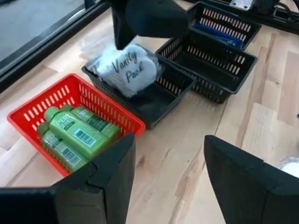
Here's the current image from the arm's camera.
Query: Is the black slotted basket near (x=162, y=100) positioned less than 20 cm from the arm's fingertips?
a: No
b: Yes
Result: a
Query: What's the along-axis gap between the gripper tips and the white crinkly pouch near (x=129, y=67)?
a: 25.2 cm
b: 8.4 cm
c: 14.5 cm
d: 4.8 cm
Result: a
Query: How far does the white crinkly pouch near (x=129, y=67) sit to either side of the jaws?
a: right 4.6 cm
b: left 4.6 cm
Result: b
